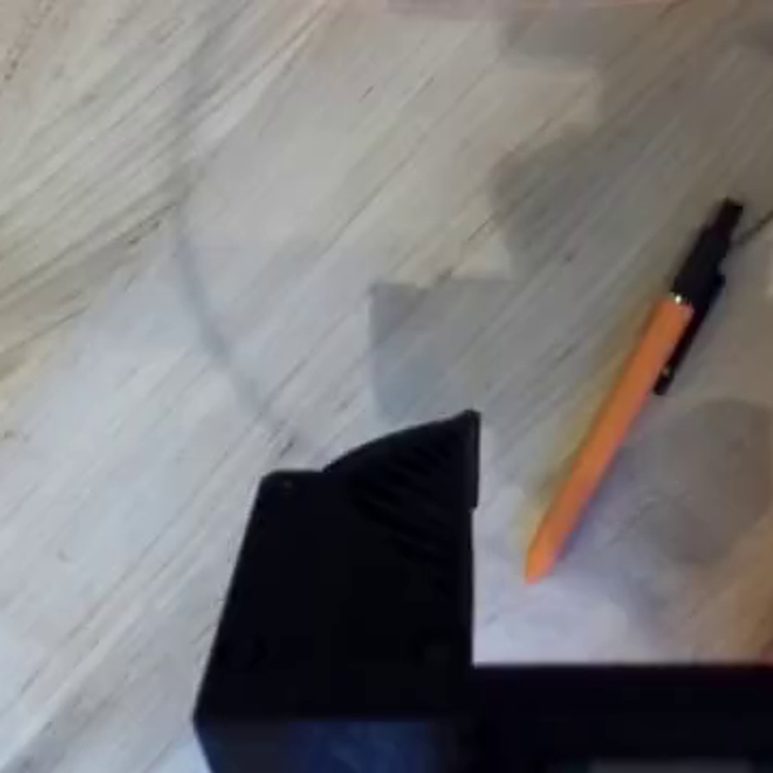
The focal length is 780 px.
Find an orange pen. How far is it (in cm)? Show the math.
Position in the image: (683, 308)
Endpoints: (533, 580), (740, 204)
Apparent size = √((740 − 533)² + (580 − 204)²) = 429 px
Actual size ≈ 14.5 cm
Distance from the camera = focal length × actual size ÷ apparent size = 780 × 14.5 ÷ 429 = 26.4 cm
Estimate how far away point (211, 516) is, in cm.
29.1
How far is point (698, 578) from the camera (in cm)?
28.2
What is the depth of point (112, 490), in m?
0.290
